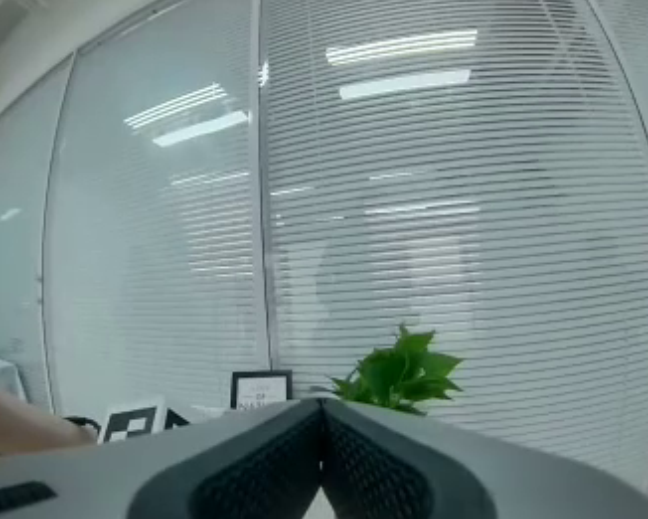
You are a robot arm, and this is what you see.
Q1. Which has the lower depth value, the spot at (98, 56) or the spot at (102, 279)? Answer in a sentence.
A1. The spot at (102, 279) is nearer.

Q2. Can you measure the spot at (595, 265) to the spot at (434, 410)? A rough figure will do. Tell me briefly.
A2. Looks like 53 centimeters.

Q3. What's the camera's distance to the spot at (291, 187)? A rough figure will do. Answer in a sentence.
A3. That's 79 centimeters.

